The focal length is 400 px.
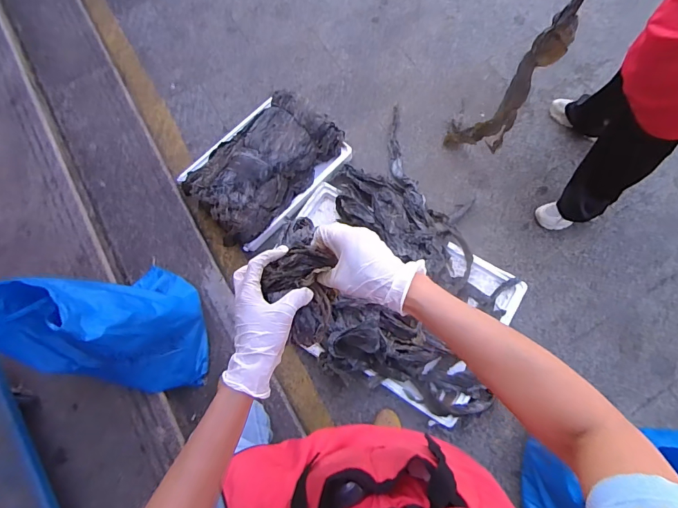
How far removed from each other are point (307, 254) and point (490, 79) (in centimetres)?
170.5

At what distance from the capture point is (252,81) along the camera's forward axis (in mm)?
1832

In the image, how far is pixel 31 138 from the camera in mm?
1516

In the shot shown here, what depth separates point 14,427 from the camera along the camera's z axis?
106.7 centimetres

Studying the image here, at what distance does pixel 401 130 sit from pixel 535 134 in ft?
1.91

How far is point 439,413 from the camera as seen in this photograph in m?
1.42

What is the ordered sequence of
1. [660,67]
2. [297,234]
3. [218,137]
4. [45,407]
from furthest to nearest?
[218,137], [45,407], [660,67], [297,234]

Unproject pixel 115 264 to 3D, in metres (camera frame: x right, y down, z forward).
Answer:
(-0.798, 0.036, 1.444)

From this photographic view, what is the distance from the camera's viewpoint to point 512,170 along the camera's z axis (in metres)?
1.70

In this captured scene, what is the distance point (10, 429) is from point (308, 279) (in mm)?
1095

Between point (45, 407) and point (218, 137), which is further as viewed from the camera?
point (218, 137)

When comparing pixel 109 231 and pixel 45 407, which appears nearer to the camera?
pixel 45 407

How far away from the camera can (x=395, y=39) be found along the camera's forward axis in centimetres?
191.5

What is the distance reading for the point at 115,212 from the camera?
1.56 metres

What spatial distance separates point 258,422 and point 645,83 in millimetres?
1400

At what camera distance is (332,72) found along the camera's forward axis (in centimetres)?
185.7

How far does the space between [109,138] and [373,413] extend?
149.1cm

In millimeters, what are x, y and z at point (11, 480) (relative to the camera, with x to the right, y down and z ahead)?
(-848, 586, 1051)

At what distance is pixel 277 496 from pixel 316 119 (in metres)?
1.32

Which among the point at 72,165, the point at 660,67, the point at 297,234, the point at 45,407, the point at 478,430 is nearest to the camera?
the point at 297,234

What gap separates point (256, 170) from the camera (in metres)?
1.51

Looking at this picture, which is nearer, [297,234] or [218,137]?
[297,234]

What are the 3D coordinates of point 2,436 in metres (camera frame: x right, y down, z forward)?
(-0.876, 0.476, 1.057)
